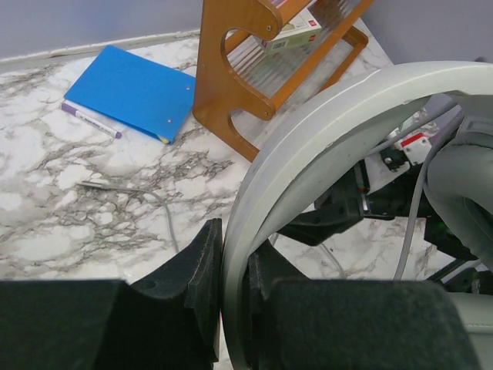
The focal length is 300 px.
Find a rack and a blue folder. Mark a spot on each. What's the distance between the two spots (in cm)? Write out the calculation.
Rack: at (240, 79), depth ≈ 46.5 cm
Blue folder: at (148, 95), depth ≈ 60.4 cm
Difference in the image plane ≈ 19.0 cm
Depth difference = 60.4 - 46.5 = 13.9 cm
Total distance = √(difference in the image plane² + depth difference²) = √(19.0² + 13.9²) = 23.5 cm
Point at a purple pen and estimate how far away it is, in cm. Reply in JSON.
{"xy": [67, 108], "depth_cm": 56.6}
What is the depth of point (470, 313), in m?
0.158
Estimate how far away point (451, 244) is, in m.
0.329
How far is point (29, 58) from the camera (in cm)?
59.2
